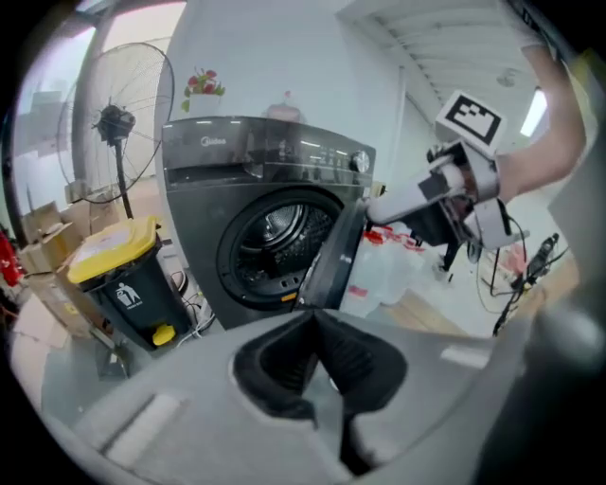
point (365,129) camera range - 45.1 in
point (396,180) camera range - 76.8 in
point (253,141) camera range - 9.3 in
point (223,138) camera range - 8.3 in
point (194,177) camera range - 8.6 in
